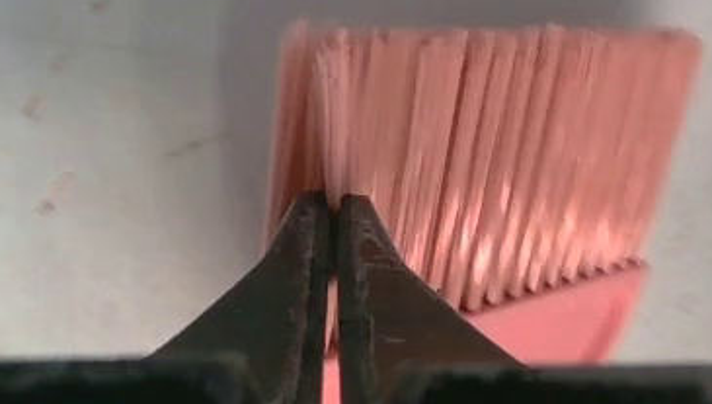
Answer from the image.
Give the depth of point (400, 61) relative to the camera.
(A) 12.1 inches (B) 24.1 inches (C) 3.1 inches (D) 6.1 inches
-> D
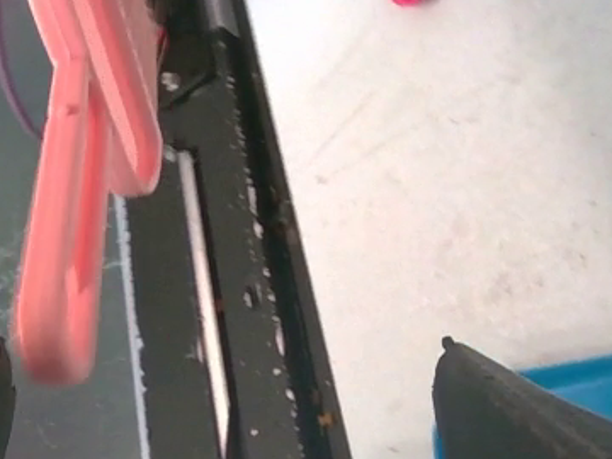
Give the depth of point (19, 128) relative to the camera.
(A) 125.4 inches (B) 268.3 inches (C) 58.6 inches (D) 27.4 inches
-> D
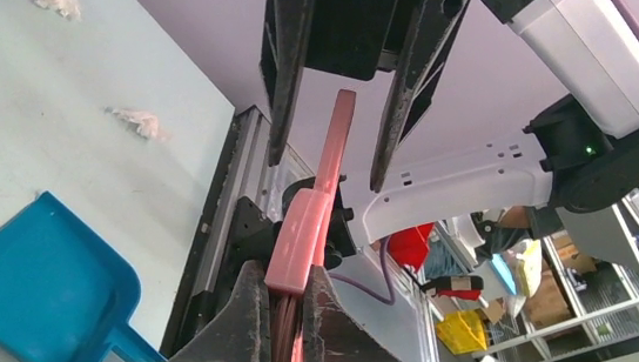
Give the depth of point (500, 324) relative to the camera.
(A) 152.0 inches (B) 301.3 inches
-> A
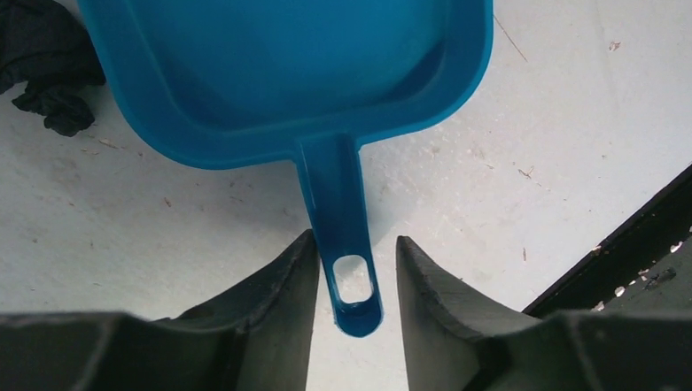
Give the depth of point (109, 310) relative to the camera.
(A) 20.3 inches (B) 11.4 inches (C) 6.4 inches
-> C
